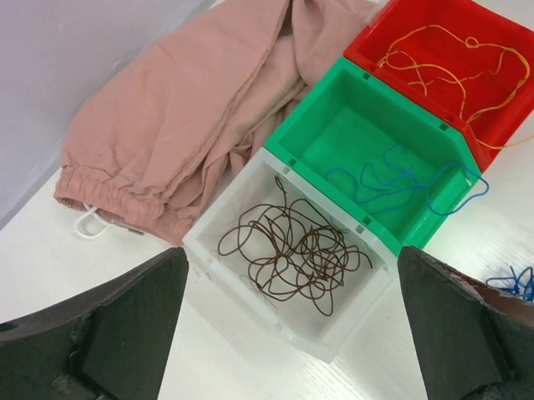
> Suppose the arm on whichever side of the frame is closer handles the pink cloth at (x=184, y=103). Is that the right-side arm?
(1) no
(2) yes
(1) no
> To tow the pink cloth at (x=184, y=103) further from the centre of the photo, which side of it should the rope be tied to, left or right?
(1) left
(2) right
(1) left
